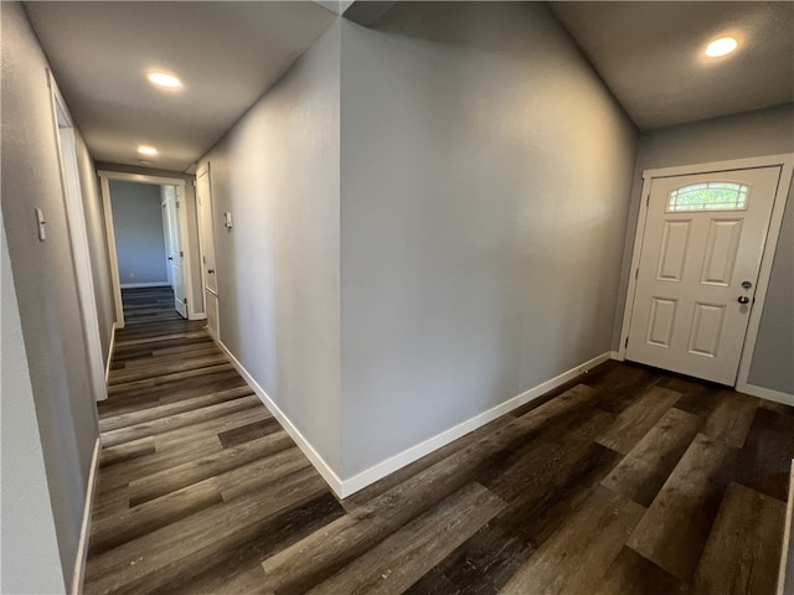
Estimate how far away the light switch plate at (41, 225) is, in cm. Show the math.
Endpoints: (39, 208), (43, 241)
Physical size: about 13.4 cm
Size in pixels = sqrt((43 - 39)^2 + (241 - 208)^2) = 33 px
Focal length: about 340 px
Distance = focal length * physical size / size in pixels = 340 * 13.4 / 33 = 138.1 cm
